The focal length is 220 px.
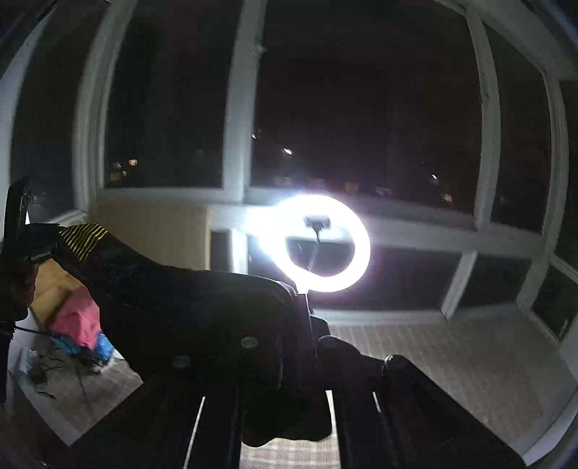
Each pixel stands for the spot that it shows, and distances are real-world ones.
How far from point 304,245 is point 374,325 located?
1.395 ft

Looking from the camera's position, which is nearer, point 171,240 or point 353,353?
point 353,353

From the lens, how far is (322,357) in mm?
82

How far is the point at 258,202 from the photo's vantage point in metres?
0.680

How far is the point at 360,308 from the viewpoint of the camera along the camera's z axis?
2.720 ft

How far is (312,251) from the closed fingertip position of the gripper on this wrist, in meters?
0.537

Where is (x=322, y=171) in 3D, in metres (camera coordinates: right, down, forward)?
(0.110, -0.223, 0.686)

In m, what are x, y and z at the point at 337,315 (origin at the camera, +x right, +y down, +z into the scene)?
(0.190, 0.287, 0.811)

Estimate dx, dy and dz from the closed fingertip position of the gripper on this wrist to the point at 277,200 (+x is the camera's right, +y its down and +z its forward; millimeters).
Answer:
(-34, -162, 550)

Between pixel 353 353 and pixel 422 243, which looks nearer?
pixel 353 353

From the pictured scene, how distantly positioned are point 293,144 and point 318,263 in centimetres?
38.6

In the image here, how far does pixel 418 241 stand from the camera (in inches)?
25.68

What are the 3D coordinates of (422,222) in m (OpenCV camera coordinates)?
(0.444, -0.064, 0.638)

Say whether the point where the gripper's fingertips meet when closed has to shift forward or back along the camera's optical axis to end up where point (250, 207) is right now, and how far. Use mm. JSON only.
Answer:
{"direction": "forward", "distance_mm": 525}

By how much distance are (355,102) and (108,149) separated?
40.01 inches

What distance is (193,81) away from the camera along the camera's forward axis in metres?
0.601

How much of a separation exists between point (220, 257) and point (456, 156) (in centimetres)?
94.4

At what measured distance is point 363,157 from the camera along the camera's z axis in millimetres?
660

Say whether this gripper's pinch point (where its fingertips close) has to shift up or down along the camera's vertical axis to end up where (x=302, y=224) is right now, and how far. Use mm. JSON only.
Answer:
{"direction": "up", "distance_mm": 86}

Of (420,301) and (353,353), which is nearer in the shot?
(353,353)

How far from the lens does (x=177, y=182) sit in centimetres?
70.2

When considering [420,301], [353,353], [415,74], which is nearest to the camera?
[353,353]

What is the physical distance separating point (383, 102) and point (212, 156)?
61.1 cm

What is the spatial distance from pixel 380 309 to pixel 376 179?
1.698 feet

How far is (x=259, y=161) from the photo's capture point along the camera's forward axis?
2.261ft

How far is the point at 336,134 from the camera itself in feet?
2.125

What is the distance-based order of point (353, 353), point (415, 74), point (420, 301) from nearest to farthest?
point (353, 353), point (415, 74), point (420, 301)
